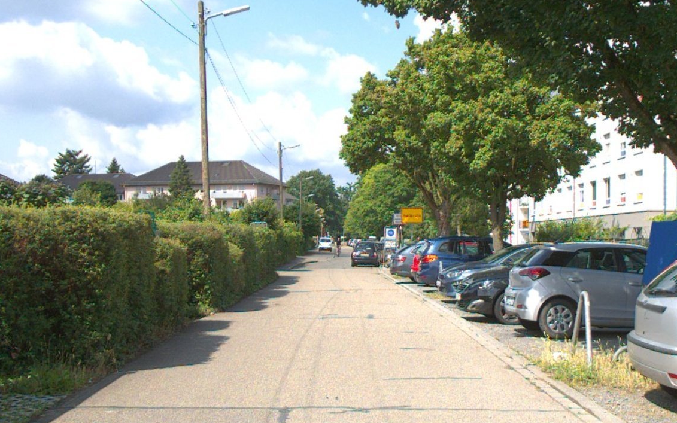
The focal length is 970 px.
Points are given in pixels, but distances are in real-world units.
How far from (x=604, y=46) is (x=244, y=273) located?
1515 centimetres

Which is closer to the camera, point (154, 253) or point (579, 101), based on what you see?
point (579, 101)

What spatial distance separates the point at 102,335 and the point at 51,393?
141 cm

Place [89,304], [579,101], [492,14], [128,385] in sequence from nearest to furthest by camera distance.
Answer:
[128,385] < [89,304] < [579,101] < [492,14]

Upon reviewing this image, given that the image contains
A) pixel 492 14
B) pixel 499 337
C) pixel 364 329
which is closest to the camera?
pixel 492 14

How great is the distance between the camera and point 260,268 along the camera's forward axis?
30.2 metres

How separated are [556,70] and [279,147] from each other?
168ft

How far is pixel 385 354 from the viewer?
12861mm

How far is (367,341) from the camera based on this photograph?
47.6 ft

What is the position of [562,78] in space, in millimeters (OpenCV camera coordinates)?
(2604, -1471, 11172)

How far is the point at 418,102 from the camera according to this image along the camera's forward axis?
1007 inches

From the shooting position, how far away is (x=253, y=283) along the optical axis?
89.8 feet

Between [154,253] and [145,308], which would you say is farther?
[154,253]

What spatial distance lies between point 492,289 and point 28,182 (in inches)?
1422

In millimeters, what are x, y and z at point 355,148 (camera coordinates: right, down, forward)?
(695, -2384, 38726)

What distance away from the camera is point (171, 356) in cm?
1228

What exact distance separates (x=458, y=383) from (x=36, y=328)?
4.50 m

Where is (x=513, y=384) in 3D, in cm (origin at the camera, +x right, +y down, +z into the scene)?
(187, 177, 1028)

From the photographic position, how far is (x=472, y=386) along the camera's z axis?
1008 centimetres

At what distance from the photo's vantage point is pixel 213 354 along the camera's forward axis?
41.3ft

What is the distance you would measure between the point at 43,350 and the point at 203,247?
29.9ft

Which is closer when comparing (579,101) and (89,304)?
(89,304)

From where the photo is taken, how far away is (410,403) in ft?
29.5
